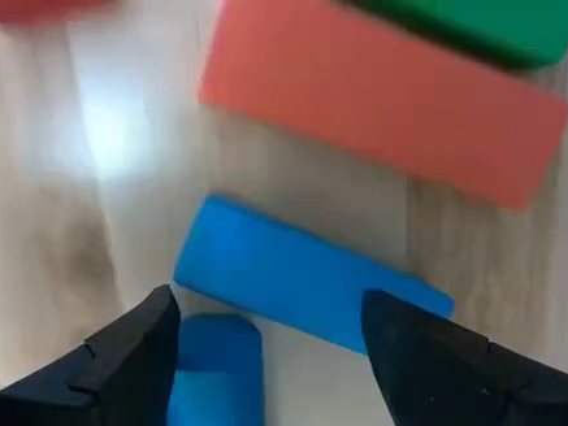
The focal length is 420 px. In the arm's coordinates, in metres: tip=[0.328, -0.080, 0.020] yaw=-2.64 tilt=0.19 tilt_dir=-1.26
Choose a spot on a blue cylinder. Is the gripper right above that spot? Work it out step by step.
Blue cylinder: at (215, 388)
Where the gripper would land: (268, 309)
Error right in the image: about -0.014 m
Error up in the image: about -0.016 m
Image right, in the arm's axes = (cos(yaw), sin(yaw)) = (cos(-2.64), sin(-2.64)) = (-0.877, -0.481)
Image up, in the arm's axes = (-sin(yaw), cos(yaw)) = (0.481, -0.877)
Move = error right * image right + error up * image up = -0.014 * (-0.877, -0.481) + (-0.016) * (0.481, -0.877) = (0.005, 0.021) m
Target = tip + move = (0.328, -0.080) + (0.005, 0.021) = (0.333, -0.059) m
Distance to move = sqrt(0.005^2 + 0.021^2) = 0.022 m
Lined up (within 0.02 m)? 0.022 >= 0.02, so no
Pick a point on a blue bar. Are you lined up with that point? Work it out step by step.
Blue bar: at (311, 281)
Where the gripper would land: (268, 309)
Error right in the image: about 0.011 m
Error up in the image: about 0.008 m
Image right, in the arm's axes = (cos(yaw), sin(yaw)) = (cos(-2.64), sin(-2.64)) = (-0.877, -0.481)
Image up, in the arm's axes = (-sin(yaw), cos(yaw)) = (0.481, -0.877)
Move = error right * image right + error up * image up = 0.011 * (-0.877, -0.481) + 0.008 * (0.481, -0.877) = (-0.006, -0.012) m
Target = tip + move = (0.328, -0.080) + (-0.006, -0.012) = (0.322, -0.092) m
Distance to move = sqrt((-0.006)^2 + (-0.012)^2) = 0.013 m
Lined up (within 0.02 m)? 0.013 < 0.02, so yes
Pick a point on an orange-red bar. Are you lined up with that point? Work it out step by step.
Orange-red bar: at (381, 96)
Where the gripper would land: (268, 309)
Error right in the image: about 0.025 m
Error up in the image: about 0.054 m
Image right, in the arm's axes = (cos(yaw), sin(yaw)) = (cos(-2.64), sin(-2.64)) = (-0.877, -0.481)
Image up, in the arm's axes = (-sin(yaw), cos(yaw)) = (0.481, -0.877)
Move = error right * image right + error up * image up = 0.025 * (-0.877, -0.481) + 0.054 * (0.481, -0.877) = (0.004, -0.059) m
Target = tip + move = (0.328, -0.080) + (0.004, -0.059) = (0.332, -0.139) m
Distance to move = sqrt(0.004^2 + (-0.059)^2) = 0.059 m
Lined up (within 0.02 m)? 0.059 >= 0.02, so no
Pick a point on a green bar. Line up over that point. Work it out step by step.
Green bar: at (473, 26)
Where the gripper would land: (268, 309)
Error right in the image: about 0.046 m
Error up in the image: about 0.069 m
Image right, in the arm's axes = (cos(yaw), sin(yaw)) = (cos(-2.64), sin(-2.64)) = (-0.877, -0.481)
Image up, in the arm's axes = (-sin(yaw), cos(yaw)) = (0.481, -0.877)
Move = error right * image right + error up * image up = 0.046 * (-0.877, -0.481) + 0.069 * (0.481, -0.877) = (-0.007, -0.083) m
Target = tip + move = (0.328, -0.080) + (-0.007, -0.083) = (0.321, -0.163) m
Distance to move = sqrt((-0.007)^2 + (-0.083)^2) = 0.083 m
Lined up already (within 0.02 m)? 0.083 >= 0.02, so no
